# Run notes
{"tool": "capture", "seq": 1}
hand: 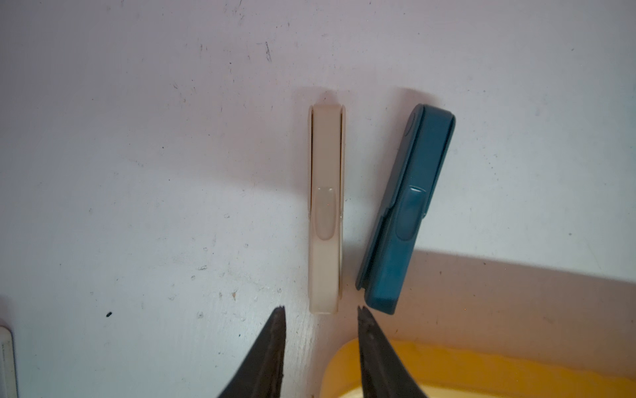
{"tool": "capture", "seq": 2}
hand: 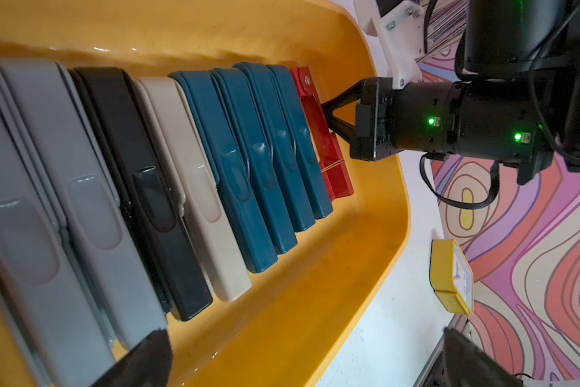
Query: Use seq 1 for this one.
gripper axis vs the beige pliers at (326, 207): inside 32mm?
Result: Yep
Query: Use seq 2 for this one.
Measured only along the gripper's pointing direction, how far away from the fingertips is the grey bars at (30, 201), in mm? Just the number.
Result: 42
